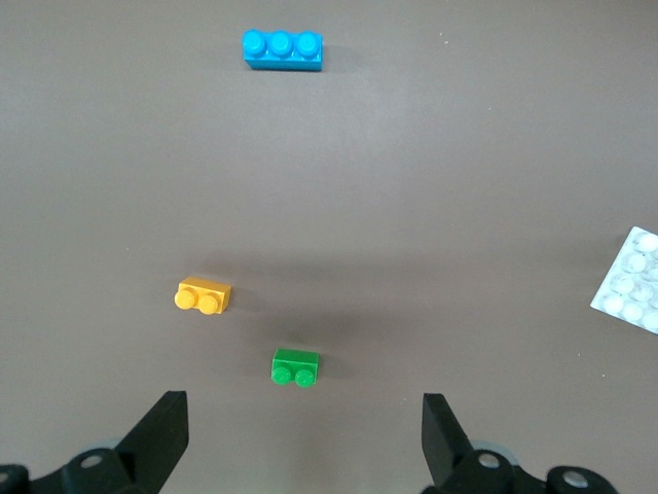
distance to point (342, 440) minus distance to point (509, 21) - 11.7 cm
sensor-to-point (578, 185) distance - 54.3 cm
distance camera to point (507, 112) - 52.5 cm
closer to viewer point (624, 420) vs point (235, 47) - point (235, 47)
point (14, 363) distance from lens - 59.5 cm
